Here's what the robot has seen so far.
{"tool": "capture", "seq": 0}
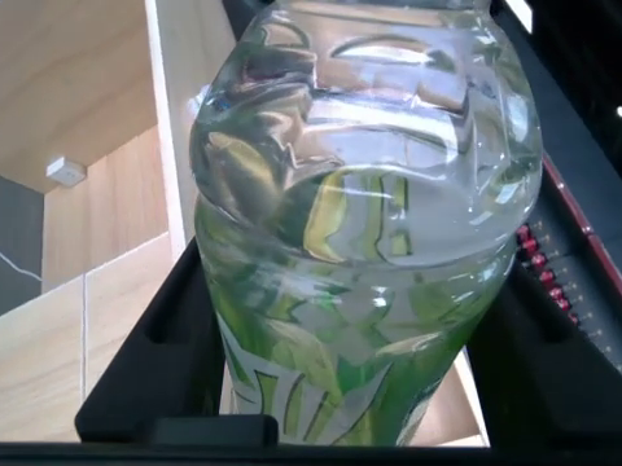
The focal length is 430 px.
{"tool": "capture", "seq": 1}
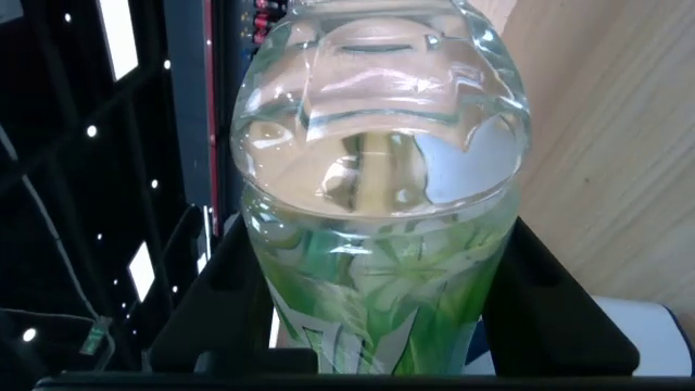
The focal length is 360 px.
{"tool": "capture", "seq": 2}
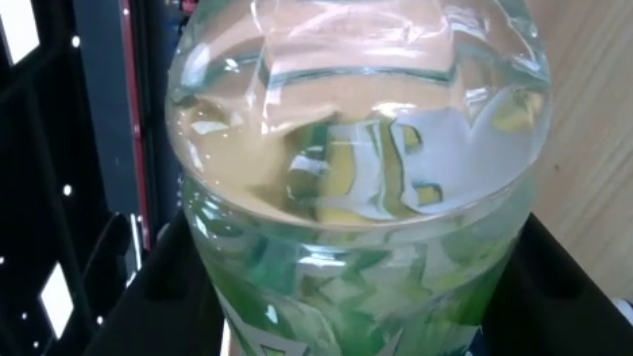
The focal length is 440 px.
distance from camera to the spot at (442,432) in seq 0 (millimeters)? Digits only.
708

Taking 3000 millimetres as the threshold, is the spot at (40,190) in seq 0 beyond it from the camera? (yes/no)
no

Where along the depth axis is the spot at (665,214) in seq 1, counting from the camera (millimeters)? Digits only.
155

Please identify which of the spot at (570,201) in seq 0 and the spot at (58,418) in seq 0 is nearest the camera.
spot at (58,418) in seq 0

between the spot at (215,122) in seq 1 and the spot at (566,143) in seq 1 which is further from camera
spot at (215,122) in seq 1

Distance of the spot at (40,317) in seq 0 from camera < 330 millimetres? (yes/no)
no

